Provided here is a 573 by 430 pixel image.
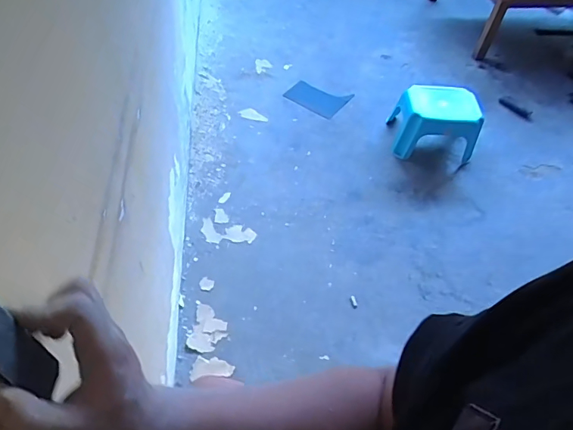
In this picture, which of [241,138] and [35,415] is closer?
[35,415]

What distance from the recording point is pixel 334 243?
1.411 m

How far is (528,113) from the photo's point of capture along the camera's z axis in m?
1.834

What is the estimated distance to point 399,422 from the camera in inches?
13.89

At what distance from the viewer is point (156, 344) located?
36.87 inches

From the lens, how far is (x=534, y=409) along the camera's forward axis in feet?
0.769

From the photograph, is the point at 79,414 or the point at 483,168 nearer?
the point at 79,414

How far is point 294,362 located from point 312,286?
0.228 m

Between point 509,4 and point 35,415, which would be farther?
point 509,4

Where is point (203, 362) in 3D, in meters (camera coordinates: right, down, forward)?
(-0.218, 0.386, 1.148)

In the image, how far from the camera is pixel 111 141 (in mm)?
535

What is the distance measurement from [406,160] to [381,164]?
9.8cm

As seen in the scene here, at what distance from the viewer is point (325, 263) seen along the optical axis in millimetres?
1359

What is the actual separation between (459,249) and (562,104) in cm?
90.5

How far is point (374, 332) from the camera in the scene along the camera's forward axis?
49.52 inches

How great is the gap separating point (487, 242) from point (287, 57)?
1.199 meters

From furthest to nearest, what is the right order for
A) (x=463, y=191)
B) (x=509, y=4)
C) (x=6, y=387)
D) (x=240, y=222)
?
(x=509, y=4) > (x=463, y=191) > (x=240, y=222) > (x=6, y=387)

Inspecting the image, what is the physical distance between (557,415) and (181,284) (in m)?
1.144

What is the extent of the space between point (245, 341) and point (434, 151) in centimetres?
96.9

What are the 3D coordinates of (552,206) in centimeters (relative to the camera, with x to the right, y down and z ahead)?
(90.1, -3.0, 156.5)

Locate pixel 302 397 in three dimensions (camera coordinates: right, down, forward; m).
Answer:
(0.013, 0.158, 0.384)

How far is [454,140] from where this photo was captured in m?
1.613

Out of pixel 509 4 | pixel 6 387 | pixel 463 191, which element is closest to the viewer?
pixel 6 387
